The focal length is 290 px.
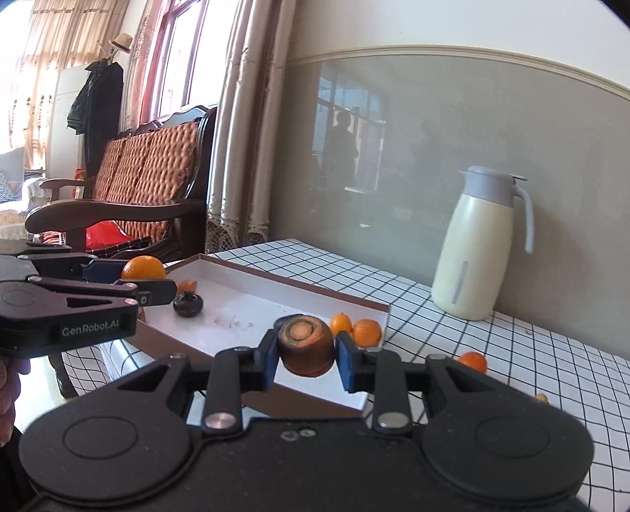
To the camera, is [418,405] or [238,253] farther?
[238,253]

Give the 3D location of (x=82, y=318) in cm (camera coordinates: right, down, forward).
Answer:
(-10.1, 2.3, 10.1)

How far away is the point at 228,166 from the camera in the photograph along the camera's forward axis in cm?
78.3

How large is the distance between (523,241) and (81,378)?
3.466 feet

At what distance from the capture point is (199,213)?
35.93 inches

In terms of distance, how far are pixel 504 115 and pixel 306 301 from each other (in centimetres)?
56.4

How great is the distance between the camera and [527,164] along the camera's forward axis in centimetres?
45.5

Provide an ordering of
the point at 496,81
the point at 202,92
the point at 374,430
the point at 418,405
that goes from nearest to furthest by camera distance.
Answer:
1. the point at 374,430
2. the point at 418,405
3. the point at 496,81
4. the point at 202,92

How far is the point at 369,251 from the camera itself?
736mm

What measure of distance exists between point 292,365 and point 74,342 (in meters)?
0.10

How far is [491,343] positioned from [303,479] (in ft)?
1.61

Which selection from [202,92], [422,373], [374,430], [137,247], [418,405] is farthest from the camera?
[202,92]

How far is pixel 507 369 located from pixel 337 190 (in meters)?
0.59

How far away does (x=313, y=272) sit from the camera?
627mm

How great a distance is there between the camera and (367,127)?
673 millimetres

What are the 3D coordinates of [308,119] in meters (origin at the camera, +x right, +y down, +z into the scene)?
(0.000, -0.431, 0.776)

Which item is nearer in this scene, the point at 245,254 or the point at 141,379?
the point at 141,379

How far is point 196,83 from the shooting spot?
1309 mm

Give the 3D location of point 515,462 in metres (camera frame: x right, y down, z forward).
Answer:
(0.040, 0.037, 0.036)

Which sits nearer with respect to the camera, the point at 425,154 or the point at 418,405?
the point at 418,405

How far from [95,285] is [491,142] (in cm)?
68.5

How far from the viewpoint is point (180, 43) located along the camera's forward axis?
1.45 m

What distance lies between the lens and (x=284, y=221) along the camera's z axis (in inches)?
35.38
